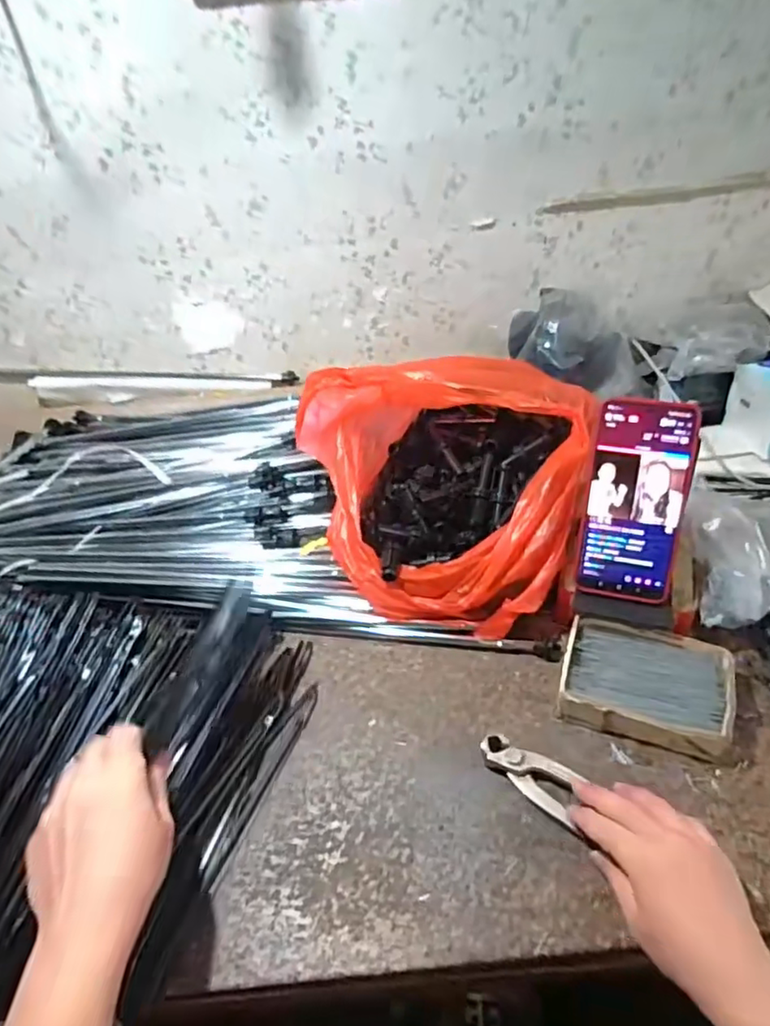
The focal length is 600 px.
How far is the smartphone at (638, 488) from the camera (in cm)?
49.0
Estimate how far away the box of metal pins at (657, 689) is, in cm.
49.0
